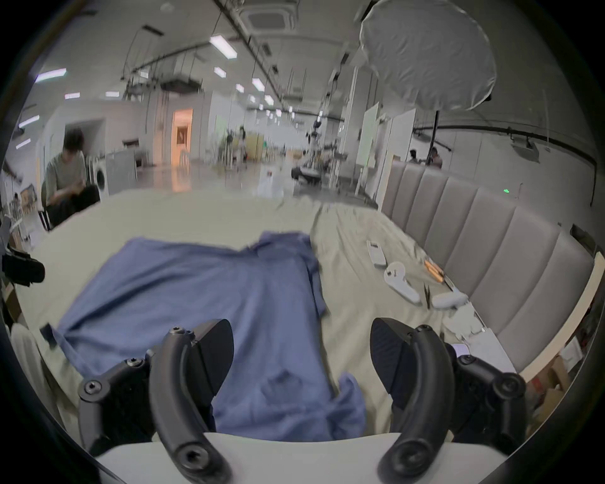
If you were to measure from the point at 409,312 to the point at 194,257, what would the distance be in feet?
1.997

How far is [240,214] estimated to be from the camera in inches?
34.59

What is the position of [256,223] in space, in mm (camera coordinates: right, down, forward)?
(-208, -82, 778)

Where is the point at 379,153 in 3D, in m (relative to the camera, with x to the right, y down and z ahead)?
(1.689, -1.949, 3.409)

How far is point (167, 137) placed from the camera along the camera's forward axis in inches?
198.49

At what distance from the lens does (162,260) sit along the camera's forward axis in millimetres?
419

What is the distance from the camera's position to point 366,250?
0.650 metres

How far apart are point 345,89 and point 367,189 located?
471.0 cm

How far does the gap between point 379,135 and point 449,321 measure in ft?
13.573

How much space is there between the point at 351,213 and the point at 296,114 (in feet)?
22.860

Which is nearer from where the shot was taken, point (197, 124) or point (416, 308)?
point (416, 308)

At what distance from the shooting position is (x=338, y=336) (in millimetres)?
316

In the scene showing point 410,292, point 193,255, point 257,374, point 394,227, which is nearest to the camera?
point 257,374

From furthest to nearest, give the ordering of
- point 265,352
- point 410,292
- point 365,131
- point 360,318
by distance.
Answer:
point 365,131 → point 410,292 → point 360,318 → point 265,352

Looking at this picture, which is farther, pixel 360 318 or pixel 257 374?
pixel 360 318

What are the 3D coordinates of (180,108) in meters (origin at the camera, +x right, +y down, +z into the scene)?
(-4.904, -5.397, 4.714)

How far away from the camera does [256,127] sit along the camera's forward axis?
611.9cm

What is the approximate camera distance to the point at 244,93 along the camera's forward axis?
5356 millimetres

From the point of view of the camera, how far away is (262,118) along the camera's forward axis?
6.031 m

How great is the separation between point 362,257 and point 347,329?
12.42 inches

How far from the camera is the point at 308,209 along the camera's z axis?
1.045m

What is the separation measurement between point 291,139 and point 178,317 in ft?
24.102

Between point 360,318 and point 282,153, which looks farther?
point 282,153
